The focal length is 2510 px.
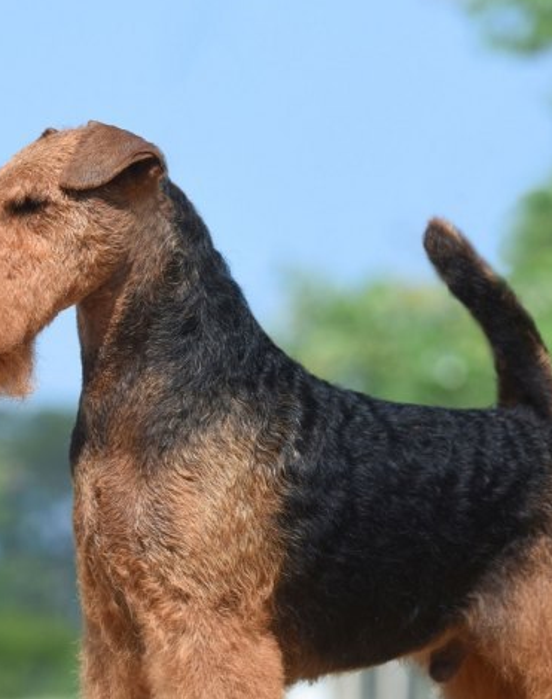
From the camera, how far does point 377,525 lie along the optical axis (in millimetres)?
6394

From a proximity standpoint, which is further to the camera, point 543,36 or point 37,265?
point 543,36

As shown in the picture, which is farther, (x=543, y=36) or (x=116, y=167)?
(x=543, y=36)

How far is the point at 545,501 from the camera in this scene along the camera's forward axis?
6.58 metres

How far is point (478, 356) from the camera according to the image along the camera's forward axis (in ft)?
85.4

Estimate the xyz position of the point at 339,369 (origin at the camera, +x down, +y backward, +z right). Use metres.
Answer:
(0.33, -40.74, 1.04)

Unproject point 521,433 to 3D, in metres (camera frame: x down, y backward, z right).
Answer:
(0.23, -6.73, 0.66)

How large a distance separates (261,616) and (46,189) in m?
1.18

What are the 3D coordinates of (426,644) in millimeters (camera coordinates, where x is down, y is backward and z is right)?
(773, -6554, 393)

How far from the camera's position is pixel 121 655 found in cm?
623

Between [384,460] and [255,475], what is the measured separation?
1.38 ft

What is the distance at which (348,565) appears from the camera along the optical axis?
6.35 meters

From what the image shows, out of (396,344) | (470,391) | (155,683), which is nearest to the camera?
(155,683)

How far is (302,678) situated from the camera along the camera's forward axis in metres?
6.39

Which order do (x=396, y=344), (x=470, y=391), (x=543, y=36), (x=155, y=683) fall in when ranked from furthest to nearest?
1. (x=396, y=344)
2. (x=470, y=391)
3. (x=543, y=36)
4. (x=155, y=683)

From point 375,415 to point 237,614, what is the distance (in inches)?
30.5

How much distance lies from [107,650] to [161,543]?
1.24 feet

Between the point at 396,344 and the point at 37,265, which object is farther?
the point at 396,344

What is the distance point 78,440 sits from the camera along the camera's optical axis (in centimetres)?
632

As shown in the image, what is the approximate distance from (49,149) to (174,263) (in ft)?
1.40

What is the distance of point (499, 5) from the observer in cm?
2260

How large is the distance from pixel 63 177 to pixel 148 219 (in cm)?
25

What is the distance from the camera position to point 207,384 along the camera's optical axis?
6249 mm
